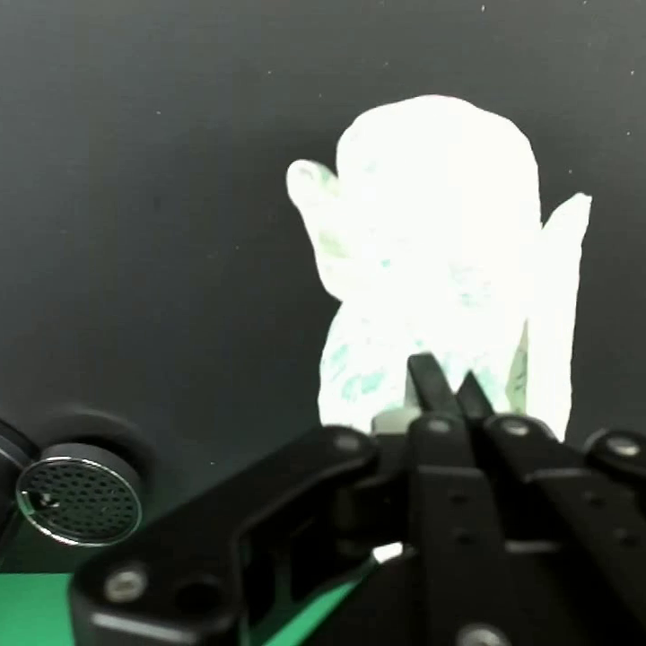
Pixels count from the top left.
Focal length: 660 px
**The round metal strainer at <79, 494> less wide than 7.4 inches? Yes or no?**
yes

